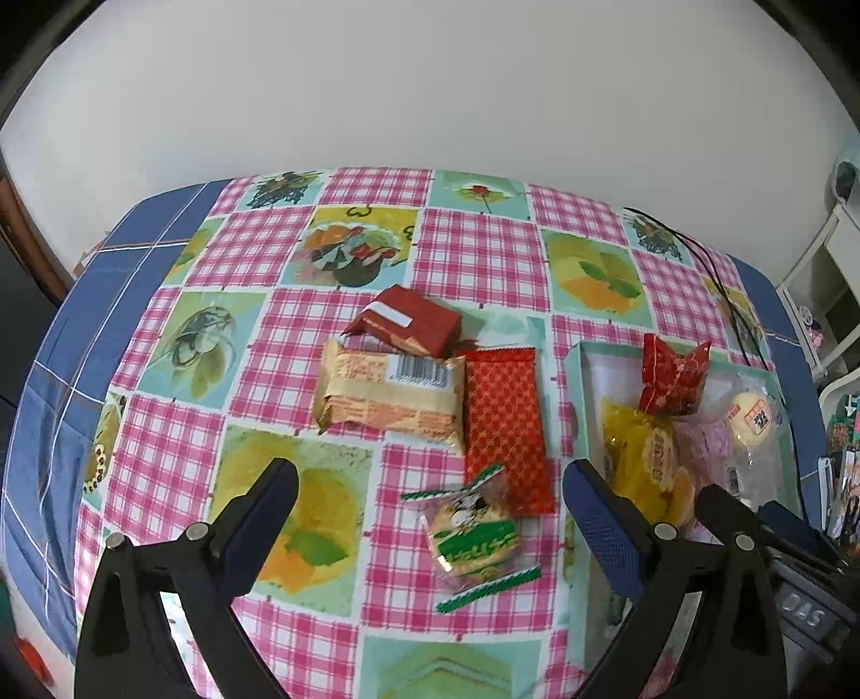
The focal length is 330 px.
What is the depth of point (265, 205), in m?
0.332
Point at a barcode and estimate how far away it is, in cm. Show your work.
Position in the image: (421, 371)
Edge pixels: (389, 365), (448, 376)
Span in pixels = √((448 - 389)² + (376 - 365)²) = 60 px
Real span ≈ 3.6 cm
Distance from the camera = focal length · real span / span in pixels = 330 · 3.6 / 60 = 19.8 cm
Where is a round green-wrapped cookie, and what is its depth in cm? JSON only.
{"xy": [473, 538], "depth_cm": 16.6}
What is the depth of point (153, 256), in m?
0.303
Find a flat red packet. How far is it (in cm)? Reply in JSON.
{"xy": [506, 420], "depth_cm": 21.5}
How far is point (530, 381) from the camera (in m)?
0.228
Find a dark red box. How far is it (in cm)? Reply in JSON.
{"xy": [409, 323], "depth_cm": 23.1}
